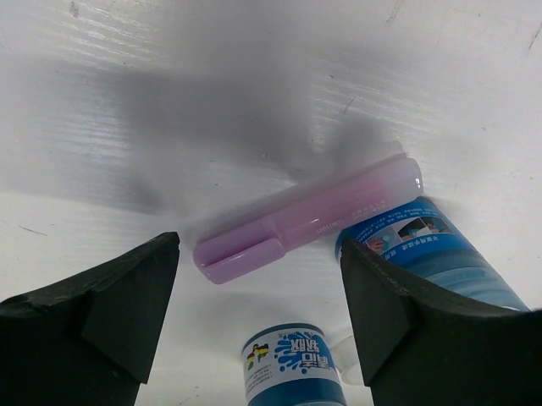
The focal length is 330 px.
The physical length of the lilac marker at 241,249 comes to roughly 12 centimetres.
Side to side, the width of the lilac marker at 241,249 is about 2 centimetres.
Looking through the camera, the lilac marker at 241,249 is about 16 centimetres away.
